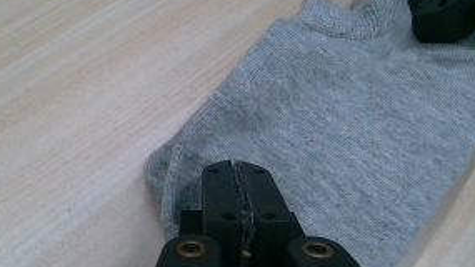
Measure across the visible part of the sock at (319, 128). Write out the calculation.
Actual size ≈ 8.1 cm
Endpoints: (245, 59), (424, 226)
Apparent size = sqrt((424 - 245)^2 + (226 - 59)^2) = 245 px
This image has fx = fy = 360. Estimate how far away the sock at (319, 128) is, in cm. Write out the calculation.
Distance = focal length * actual size / apparent size = 360 * 8.1 / 245 = 11.9 cm
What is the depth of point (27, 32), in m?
0.150
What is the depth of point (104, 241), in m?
0.111
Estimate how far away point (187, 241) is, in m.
0.071
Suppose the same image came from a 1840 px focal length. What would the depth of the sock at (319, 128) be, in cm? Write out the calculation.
Distance = focal length * actual size / apparent size = 1840 * 8.1 / 245 = 60.8 cm
